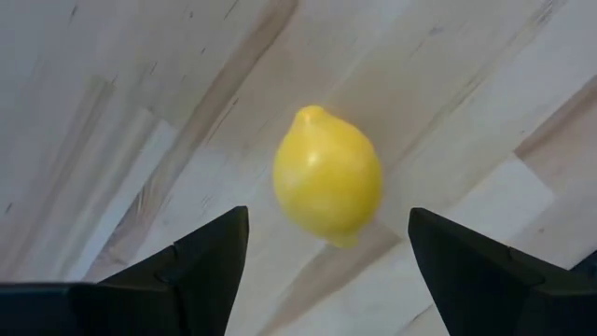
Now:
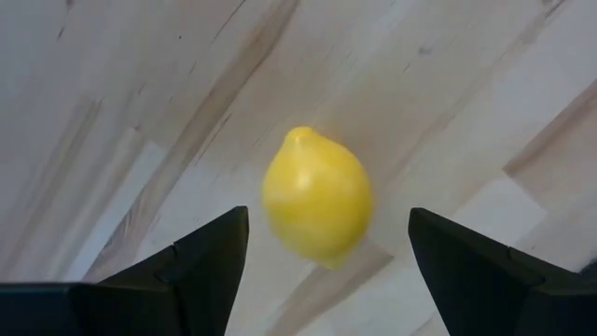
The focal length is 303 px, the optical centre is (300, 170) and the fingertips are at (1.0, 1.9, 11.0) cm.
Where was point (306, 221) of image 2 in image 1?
[316, 200]
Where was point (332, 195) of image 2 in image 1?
[342, 174]
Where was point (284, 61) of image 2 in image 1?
[294, 43]
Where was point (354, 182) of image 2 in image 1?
[363, 162]
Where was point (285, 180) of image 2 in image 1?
[296, 160]
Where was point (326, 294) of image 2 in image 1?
[334, 273]
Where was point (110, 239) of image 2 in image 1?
[123, 218]
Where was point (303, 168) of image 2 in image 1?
[313, 148]
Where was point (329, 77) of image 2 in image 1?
[338, 59]
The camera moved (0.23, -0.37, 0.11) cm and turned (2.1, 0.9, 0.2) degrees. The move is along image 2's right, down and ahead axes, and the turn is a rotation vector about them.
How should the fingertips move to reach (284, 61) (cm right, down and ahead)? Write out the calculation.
In image 1: (294, 43)
Lens distortion: small
Corrected for the turn = (294, 43) rotated by (-2.1, -0.9, -0.2) degrees = (289, 56)
Disparity in x = 289 - 284 = 5 px, too small to triangulate
Depth by eye ≈ 12.3 cm
Right of the camera = (x - centre x) · depth / focal length = (284 - 300) · 12.3 / 303 = -0.6 cm
Down from the camera = (y - centre y) · depth / focal length = (61 - 170) · 12.3 / 303 = -4.4 cm
Offset = (right, down, depth) - fingertips = (-0.6, -4.4, 12.3) - (1.0, 1.9, 11.0) = (-1.6, -6.3, 1.3) cm
If I closed now, would that point be between the fingertips? no
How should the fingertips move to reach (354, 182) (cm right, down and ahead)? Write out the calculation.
In image 1: (363, 162)
Lens distortion: small
Corrected for the turn = (363, 162) rotated by (-2.1, -0.9, -0.2) degrees = (358, 173)
Disparity in y = 173 - 182 = -9 px, too small to triangulate
Depth by eye ≈ 10.7 cm
Right of the camera = (x - centre x) · depth / focal length = (354 - 300) · 10.7 / 303 = 1.9 cm
Down from the camera = (y - centre y) · depth / focal length = (182 - 170) · 10.7 / 303 = 0.4 cm
Offset = (right, down, depth) - fingertips = (1.9, 0.4, 10.7) - (1.0, 1.9, 11.0) = (0.9, -1.5, -0.3) cm
If I closed now, would that point be between the fingertips? maybe
